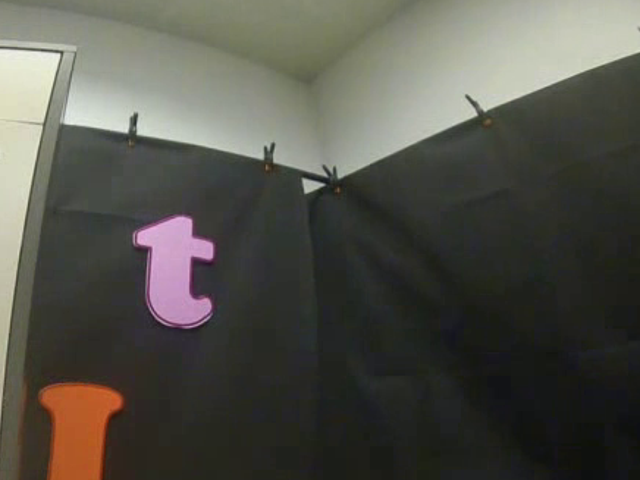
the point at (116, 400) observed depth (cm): 81.6
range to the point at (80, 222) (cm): 99.0
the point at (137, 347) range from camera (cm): 90.7
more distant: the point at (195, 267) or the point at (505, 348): point at (195, 267)
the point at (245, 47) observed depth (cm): 258.4
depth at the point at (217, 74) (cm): 238.7
